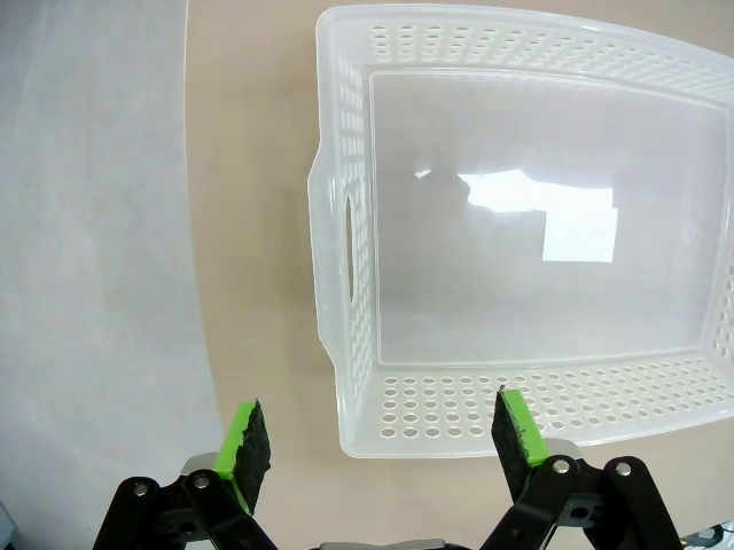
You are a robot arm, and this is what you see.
Input: Depth reading at the spot at pixel (x=591, y=331) in cm? Roughly is fine.
Output: Approx. 25 centimeters.
Input: How far does the camera sit from the spot at pixel (x=118, y=96) in cm? Roughly is fine.
Output: Approx. 100 centimeters.
Input: So how far away from us is the spot at pixel (x=418, y=28) in this picture in cm? Roughly is fine.
Output: Approx. 15 centimeters.
Input: Is the spot at pixel (x=354, y=105) more in the foreground than the spot at pixel (x=94, y=238)?
Output: Yes.
Input: What depth would a depth sensor at the camera report for the spot at pixel (x=25, y=115) in cm? Roughly is fine.
Output: Approx. 102 centimeters.
Input: Distance of the spot at pixel (x=286, y=265) relative to the spot at pixel (x=94, y=238) in cm? Roughly is fine.
Output: Approx. 123 centimeters.
Input: Where along the depth axis is the spot at pixel (x=286, y=265), counting from the camera in cm? Roughly is fine.
Output: Approx. 25 centimeters.
